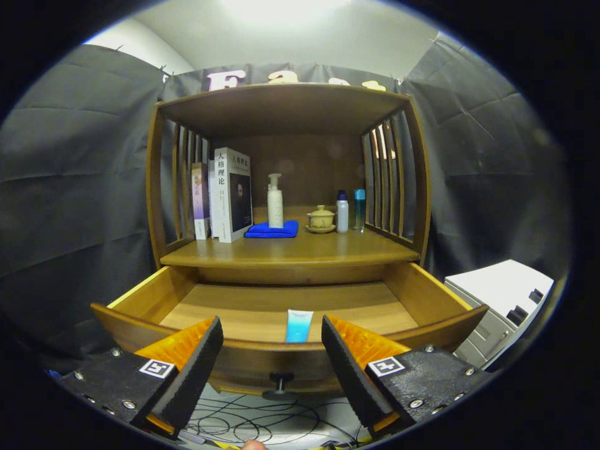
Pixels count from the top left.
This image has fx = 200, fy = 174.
In this image, the depth of the drawer seen at (265, 309) is roughly 358mm.
The actual distance between the blue cloth seen at (269, 232) and the drawer seen at (265, 309) is close to 244mm.
The distance from the camera to the blue cloth seen at (269, 232) is 539mm.
